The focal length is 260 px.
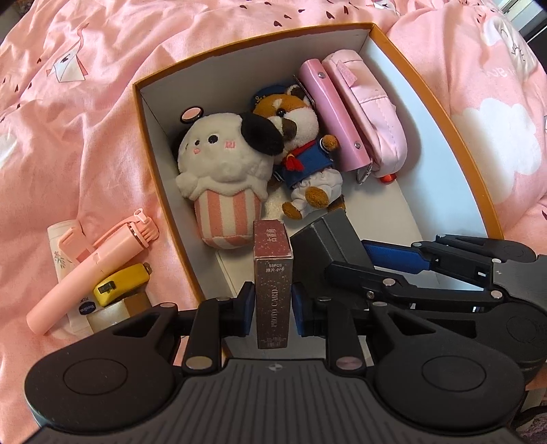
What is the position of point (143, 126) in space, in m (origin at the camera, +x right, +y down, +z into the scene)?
(-0.082, -0.064, 0.136)

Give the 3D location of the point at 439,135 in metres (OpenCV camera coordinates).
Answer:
(0.139, -0.078, 0.172)

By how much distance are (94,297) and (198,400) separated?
24.5 centimetres

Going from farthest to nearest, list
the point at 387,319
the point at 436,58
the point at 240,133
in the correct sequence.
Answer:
the point at 436,58 → the point at 240,133 → the point at 387,319

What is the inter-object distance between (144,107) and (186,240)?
0.102m

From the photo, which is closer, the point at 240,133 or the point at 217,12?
the point at 240,133

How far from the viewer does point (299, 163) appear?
0.676ft

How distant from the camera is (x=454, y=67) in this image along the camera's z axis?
0.212 meters

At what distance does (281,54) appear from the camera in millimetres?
177

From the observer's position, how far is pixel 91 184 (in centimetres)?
20.5

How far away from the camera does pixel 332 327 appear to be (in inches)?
3.09

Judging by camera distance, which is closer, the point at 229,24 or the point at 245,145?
the point at 245,145

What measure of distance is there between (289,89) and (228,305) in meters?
0.199

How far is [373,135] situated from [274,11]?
0.730ft

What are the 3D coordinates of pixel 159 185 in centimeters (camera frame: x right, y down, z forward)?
(-6.6, -2.5, 13.5)

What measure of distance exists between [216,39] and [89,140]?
17.2 centimetres

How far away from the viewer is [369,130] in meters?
0.196

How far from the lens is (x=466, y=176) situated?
161 mm

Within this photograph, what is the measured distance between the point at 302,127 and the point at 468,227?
172mm

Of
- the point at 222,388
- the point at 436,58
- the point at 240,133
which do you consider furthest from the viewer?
the point at 436,58

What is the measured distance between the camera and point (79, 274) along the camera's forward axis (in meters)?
0.182

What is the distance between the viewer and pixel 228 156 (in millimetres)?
182

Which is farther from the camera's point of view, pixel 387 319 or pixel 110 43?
pixel 110 43
